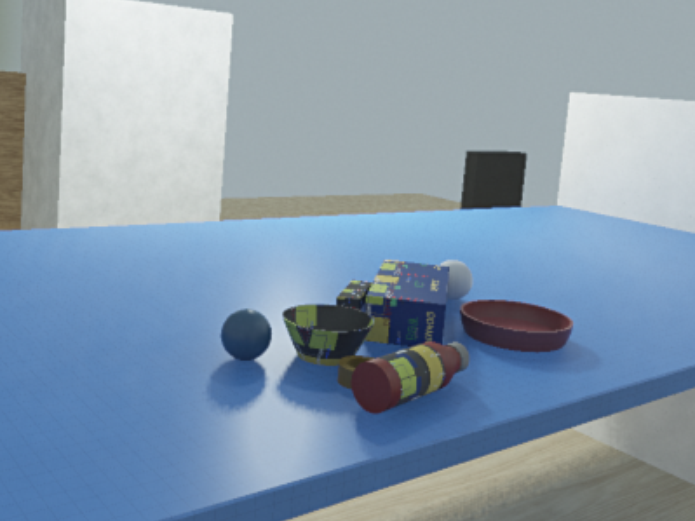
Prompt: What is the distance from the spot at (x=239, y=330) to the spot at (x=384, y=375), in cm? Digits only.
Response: 17.3

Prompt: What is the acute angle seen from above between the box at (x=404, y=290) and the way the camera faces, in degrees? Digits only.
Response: 7

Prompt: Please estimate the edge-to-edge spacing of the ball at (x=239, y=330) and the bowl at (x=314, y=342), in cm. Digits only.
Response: 1.6

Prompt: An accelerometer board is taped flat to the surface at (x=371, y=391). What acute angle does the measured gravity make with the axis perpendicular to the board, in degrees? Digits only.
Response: 90

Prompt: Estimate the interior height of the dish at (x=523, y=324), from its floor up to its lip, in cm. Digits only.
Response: 2.2

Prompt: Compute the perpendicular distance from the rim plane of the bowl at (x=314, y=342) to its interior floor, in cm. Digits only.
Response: 4.1

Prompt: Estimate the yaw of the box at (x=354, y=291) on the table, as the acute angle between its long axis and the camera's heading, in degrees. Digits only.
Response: 11

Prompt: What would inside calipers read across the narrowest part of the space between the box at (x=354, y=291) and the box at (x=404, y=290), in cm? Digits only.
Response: 1.4

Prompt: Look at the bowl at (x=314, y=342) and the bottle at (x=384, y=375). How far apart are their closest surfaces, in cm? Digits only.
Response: 5.6

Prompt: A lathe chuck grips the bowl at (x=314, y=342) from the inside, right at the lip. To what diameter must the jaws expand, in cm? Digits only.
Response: 9.8

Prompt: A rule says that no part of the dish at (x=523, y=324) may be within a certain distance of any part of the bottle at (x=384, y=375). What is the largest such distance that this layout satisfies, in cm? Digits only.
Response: 12.5

